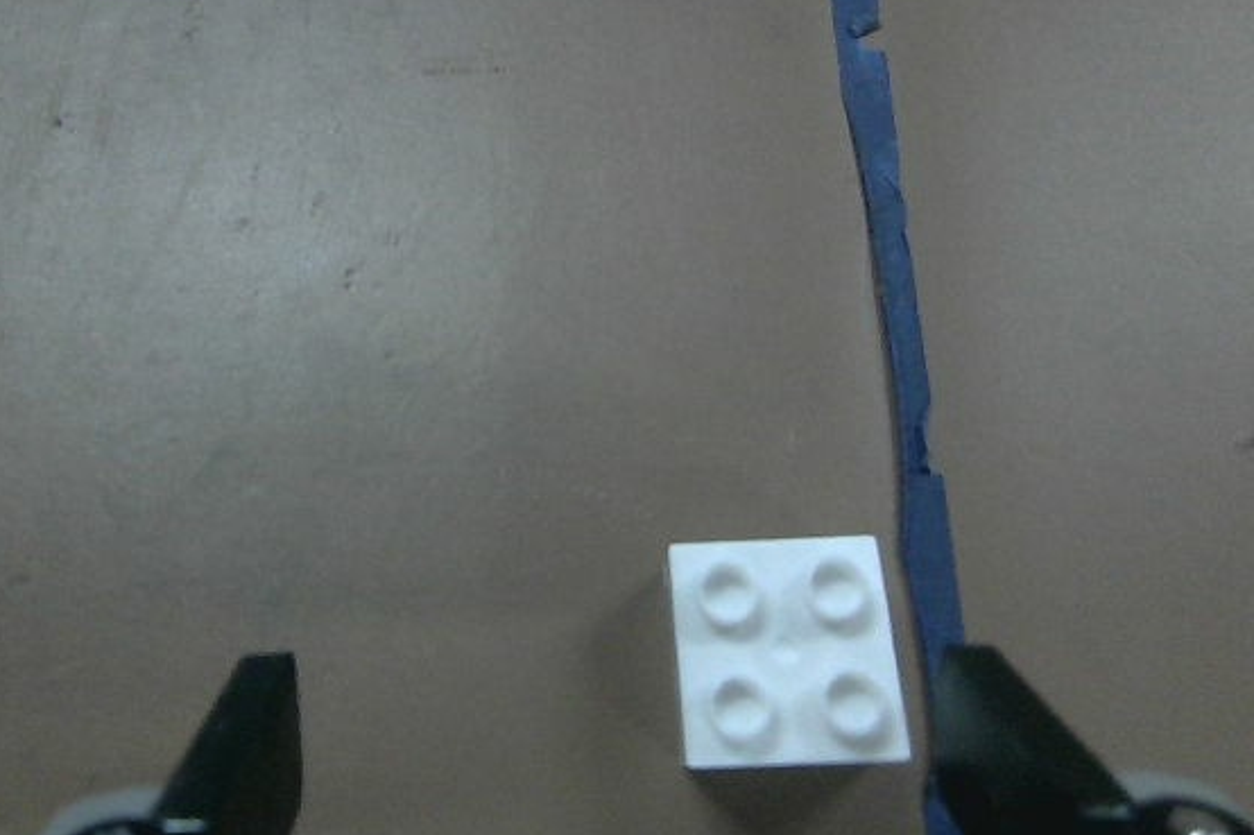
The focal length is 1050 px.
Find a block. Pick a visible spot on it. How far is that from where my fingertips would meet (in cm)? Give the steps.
Where the fingertips would meet: at (611, 675), depth ≈ 16.0 cm
Block: at (784, 623), depth ≈ 15.6 cm
Forward = object depth − fingertip depth = 15.6 − 16.0 = -0.4 cm
Right of the fingertips ≈ 2.5 cm
Down from the fingertips ≈ -0.9 cm
Straight-line distance = √(forward² + right² + down²) = √((-0.4)² + 2.5² + (-0.9)²) = 2.7 cm
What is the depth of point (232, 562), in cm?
18.6
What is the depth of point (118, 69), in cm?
23.0
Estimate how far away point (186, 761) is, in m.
0.118
